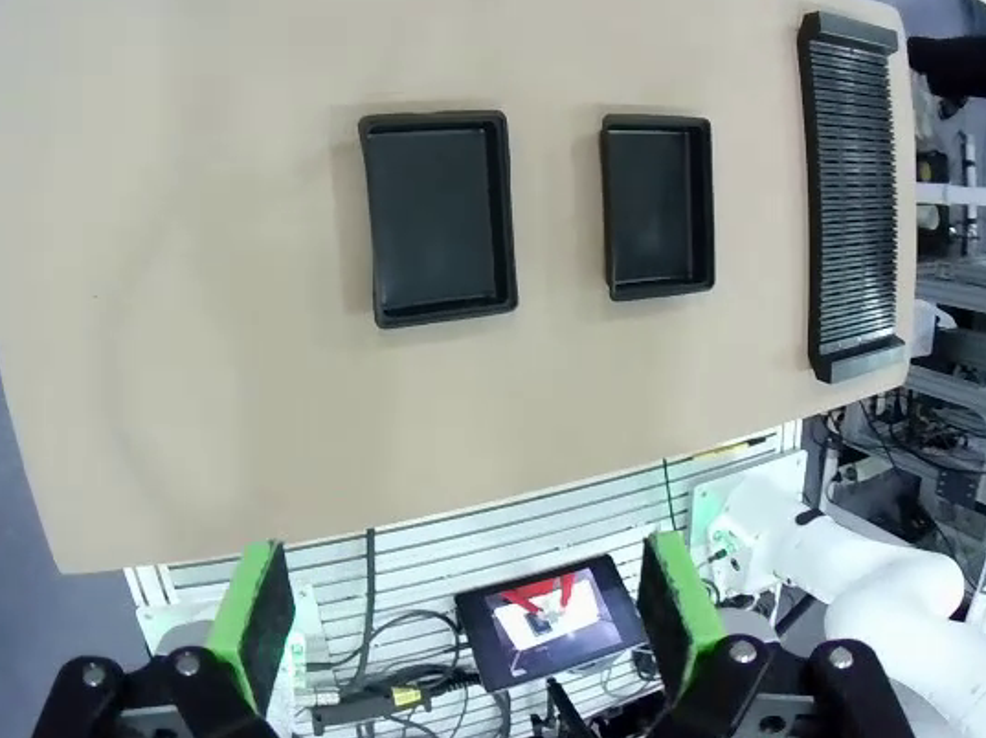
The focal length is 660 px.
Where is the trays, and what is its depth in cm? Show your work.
Pixel: (437, 215)
Edge pixels: (431, 111), (449, 320)
Apparent span = √((449 − 431)² + (320 − 111)²) = 210 px
Physical span ≈ 19.3 cm
Distance from the camera = focal length × physical span ÷ apparent span = 660 × 19.3 ÷ 210 = 60.7 cm
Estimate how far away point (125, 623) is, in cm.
148.0
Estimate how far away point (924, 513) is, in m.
2.340
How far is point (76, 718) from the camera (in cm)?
7.9
